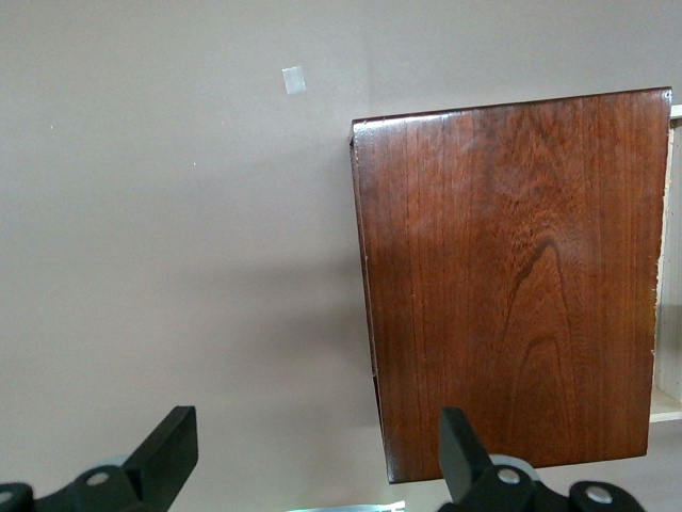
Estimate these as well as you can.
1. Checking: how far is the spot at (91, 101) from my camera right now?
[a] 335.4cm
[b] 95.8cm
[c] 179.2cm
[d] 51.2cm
d
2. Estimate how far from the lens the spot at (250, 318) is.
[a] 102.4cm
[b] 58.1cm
b
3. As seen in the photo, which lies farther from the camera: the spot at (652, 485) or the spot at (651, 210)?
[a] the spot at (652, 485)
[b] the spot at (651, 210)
a
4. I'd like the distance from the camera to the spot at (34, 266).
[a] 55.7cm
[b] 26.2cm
a
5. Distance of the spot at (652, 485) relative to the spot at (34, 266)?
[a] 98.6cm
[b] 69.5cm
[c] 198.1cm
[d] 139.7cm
a
